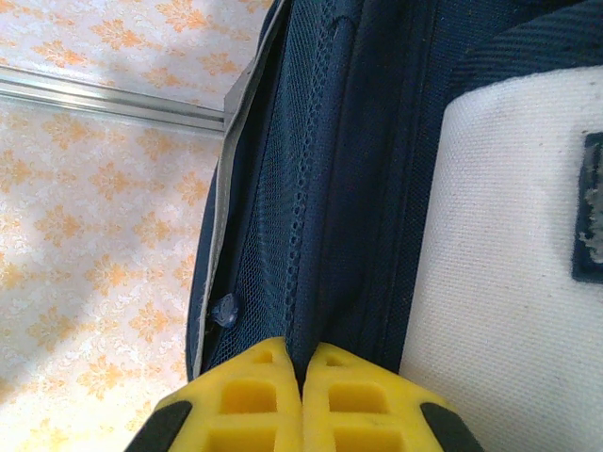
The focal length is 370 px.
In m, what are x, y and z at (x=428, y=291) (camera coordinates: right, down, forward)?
(0.034, 0.019, 0.101)

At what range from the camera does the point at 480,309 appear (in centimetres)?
9.0

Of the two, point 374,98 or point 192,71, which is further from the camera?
point 192,71

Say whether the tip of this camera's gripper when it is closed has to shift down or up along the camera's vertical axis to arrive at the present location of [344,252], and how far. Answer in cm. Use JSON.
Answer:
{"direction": "up", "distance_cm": 2.7}

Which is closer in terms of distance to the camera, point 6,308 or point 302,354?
point 302,354

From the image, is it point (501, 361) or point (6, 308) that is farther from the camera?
point (6, 308)

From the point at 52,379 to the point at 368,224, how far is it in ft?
1.86

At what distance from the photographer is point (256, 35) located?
0.44 m

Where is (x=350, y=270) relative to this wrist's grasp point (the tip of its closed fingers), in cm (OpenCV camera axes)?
(1.2, -2.2, 0.9)

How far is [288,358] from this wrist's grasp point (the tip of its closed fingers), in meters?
0.01

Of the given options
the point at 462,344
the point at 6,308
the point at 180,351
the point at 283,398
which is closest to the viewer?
the point at 283,398

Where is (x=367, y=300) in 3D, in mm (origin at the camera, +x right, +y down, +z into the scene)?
(18, 23, 107)

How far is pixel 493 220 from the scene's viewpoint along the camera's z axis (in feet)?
0.30

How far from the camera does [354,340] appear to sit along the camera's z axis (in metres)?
0.10

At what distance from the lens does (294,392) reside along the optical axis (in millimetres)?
67

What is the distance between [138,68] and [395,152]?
19.94 inches

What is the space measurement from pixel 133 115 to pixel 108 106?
1.38 inches

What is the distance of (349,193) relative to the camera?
3.89 inches

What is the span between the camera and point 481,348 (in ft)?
0.29

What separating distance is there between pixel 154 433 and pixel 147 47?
0.51m

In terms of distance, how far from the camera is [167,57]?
1.579 feet

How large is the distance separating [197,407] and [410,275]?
0.228 ft

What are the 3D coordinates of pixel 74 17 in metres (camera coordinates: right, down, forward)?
(-0.257, -0.229, 0.406)

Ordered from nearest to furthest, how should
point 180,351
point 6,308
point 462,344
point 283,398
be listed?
point 283,398 < point 462,344 < point 6,308 < point 180,351

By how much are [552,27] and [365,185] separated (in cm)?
6.0

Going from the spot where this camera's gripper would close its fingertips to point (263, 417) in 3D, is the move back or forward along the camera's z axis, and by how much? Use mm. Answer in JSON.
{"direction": "back", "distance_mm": 34}

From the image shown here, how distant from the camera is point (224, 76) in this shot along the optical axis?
529 millimetres
